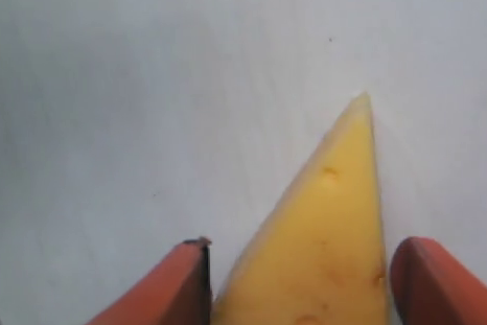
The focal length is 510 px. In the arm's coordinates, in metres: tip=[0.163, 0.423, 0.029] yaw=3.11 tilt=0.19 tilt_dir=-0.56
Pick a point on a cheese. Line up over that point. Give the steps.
Cheese: at (302, 304)
Where the gripper would land: (308, 274)
Offset right in the image ≈ -0.001 m
Offset up in the image ≈ -0.007 m
Image right, in the arm's axes = (cos(yaw), sin(yaw)) = (cos(3.11), sin(3.11)) = (-1.000, 0.032)
Image up, in the arm's axes = (-sin(yaw), cos(yaw)) = (-0.032, -1.000)
Move = offset right × image right + offset up × image up = -0.001 × (-1.000, 0.032) + (-0.007) × (-0.032, -1.000) = (0.001, 0.007) m
New position = tip + move = (0.163, 0.423) + (0.001, 0.007) = (0.164, 0.430) m
Distance to move = √(0.001² + 0.007²) = 0.007 m
Lined up to begin with (within 0.02 m)? 0.007 < 0.02, so yes
